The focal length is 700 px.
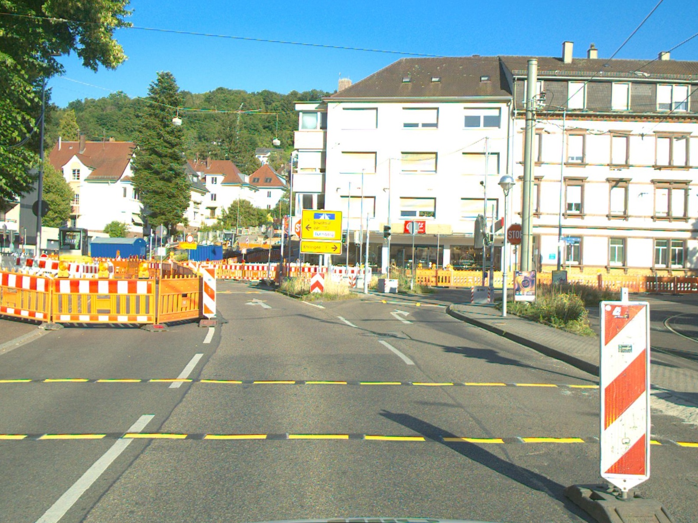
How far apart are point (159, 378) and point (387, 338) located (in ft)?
20.3

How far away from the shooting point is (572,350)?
38.9 feet

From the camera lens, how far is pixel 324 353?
11595mm

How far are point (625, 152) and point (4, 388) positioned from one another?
46592 mm

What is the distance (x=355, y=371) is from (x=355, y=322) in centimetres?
778

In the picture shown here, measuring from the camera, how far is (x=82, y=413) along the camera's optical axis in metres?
6.78

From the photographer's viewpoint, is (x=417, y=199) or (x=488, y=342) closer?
(x=488, y=342)

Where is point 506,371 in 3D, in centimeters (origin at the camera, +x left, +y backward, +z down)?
(-222, -992, 148)

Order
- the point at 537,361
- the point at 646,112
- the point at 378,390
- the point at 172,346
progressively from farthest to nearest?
the point at 646,112, the point at 172,346, the point at 537,361, the point at 378,390

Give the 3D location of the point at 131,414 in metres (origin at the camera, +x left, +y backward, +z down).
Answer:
(2.11, -6.86, 1.42)

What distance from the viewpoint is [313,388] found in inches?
332

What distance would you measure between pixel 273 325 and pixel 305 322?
3.72 feet

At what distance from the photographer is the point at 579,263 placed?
47.9 meters

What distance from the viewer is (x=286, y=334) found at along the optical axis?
14524mm

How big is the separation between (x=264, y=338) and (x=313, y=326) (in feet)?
10.5

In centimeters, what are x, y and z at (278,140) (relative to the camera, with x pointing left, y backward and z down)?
(434, -4361, -715)

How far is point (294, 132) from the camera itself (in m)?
50.9

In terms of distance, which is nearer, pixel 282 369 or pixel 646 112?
pixel 282 369

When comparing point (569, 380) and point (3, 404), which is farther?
point (569, 380)

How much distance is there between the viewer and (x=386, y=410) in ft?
24.1

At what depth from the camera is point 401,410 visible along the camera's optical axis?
24.0 feet

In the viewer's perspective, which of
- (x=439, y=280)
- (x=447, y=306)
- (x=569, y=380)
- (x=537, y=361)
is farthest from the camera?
(x=439, y=280)

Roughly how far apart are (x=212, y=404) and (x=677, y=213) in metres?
47.1
